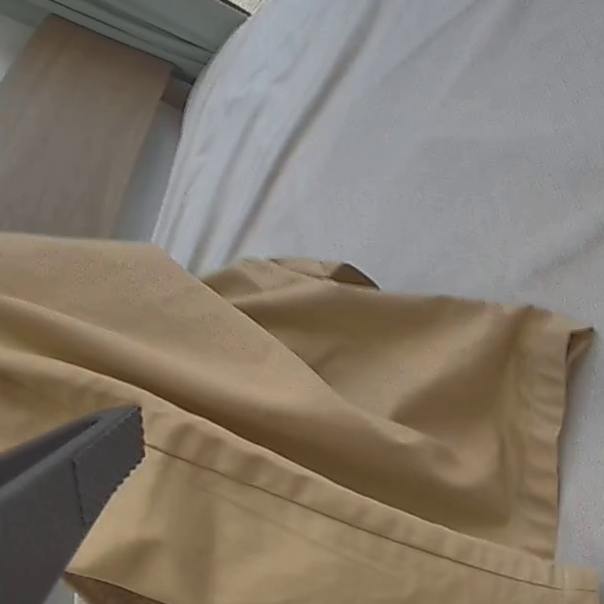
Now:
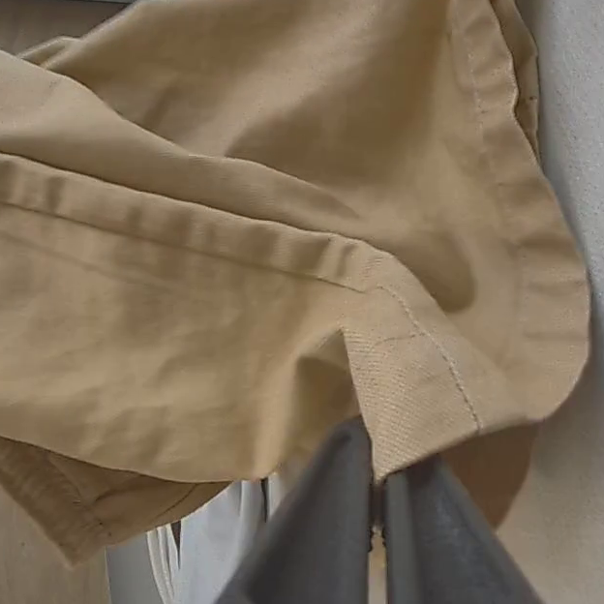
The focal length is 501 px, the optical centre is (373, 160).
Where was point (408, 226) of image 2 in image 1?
[483, 475]
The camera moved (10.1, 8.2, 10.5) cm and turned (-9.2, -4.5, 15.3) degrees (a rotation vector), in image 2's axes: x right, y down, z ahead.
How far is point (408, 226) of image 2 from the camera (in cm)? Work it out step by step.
Match in image 1: (483, 475)
Lens distortion: too large to triangulate
Depth by eye ≈ 13.9 cm
